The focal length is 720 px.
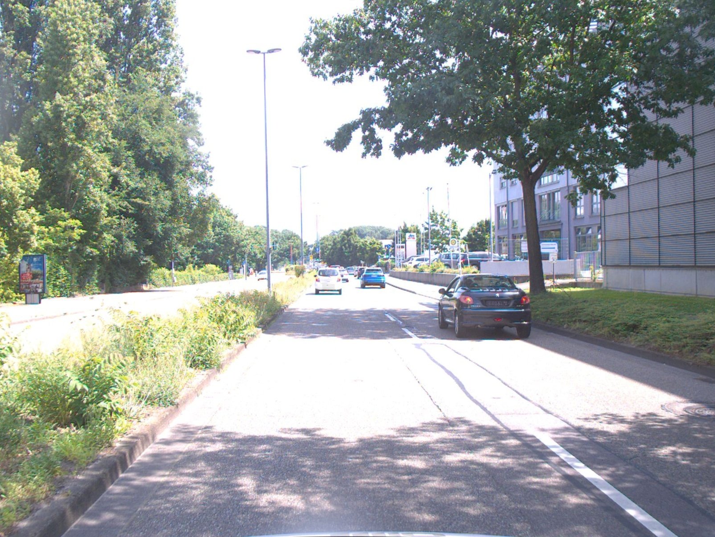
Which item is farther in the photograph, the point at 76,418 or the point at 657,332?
the point at 657,332

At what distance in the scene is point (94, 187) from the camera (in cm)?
4541

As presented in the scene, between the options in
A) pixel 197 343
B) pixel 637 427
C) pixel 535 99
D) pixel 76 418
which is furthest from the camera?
pixel 535 99

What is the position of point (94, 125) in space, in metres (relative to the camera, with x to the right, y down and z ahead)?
(-15.35, -7.94, 41.86)

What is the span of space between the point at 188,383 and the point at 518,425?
3918 mm

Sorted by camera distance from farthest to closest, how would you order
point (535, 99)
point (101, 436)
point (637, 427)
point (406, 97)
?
point (535, 99) > point (406, 97) > point (637, 427) > point (101, 436)

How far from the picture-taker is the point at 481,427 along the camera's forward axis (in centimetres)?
704

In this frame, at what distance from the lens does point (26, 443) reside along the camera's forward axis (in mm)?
5378

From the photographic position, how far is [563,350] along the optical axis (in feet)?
44.4

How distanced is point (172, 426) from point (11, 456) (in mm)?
2038

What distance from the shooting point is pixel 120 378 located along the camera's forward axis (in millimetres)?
6264

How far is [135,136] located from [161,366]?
45891 mm

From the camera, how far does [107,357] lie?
761 centimetres

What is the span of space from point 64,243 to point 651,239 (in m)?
30.8

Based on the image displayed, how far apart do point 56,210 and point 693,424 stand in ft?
136

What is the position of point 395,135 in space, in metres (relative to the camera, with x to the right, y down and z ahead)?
(1.20, -3.95, 22.54)

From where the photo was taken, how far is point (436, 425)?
7.20m

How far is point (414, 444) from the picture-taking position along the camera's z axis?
6.34 metres

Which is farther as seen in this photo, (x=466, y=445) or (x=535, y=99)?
(x=535, y=99)

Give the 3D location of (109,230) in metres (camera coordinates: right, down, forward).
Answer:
(-16.93, -2.48, 48.97)

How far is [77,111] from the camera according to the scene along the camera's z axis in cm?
4137

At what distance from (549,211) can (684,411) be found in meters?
61.2

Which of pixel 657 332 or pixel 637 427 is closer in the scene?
pixel 637 427
